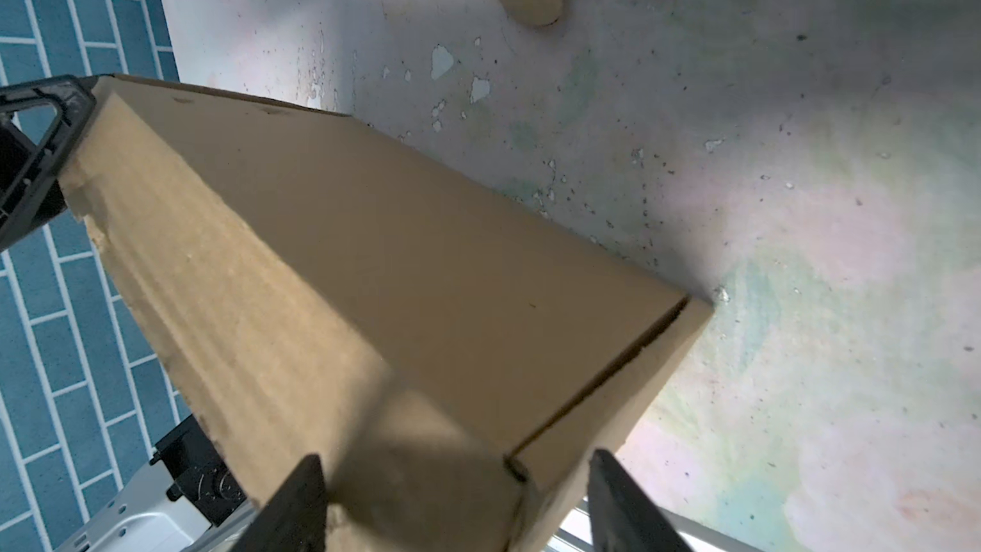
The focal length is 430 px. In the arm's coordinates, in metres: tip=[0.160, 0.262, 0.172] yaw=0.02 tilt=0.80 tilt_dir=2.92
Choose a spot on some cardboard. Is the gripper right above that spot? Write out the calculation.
Cardboard: pixel (378, 323)
Going straight down, the gripper lands at: (446, 475)
Gap right in the picture ≈ -0.024 m
Gap up in the picture ≈ 0.024 m
Picture right, in the arm's axes = (cos(yaw), sin(yaw)) = (cos(0.02), sin(0.02)) = (1.000, 0.020)
Picture up, in the arm's axes = (-sin(yaw), cos(yaw)) = (-0.020, 1.000)
Move = gap right × picture right + gap up × picture up = -0.024 × (1.000, 0.020) + 0.024 × (-0.020, 1.000) = (-0.024, 0.024) m
Target = tip + move = (0.160, 0.262) + (-0.024, 0.024) = (0.136, 0.286) m
Length of the move = √((-0.024)² + 0.024²) = 0.034 m
Lined up (within 0.02 m)? 0.034 ≥ 0.02, so no
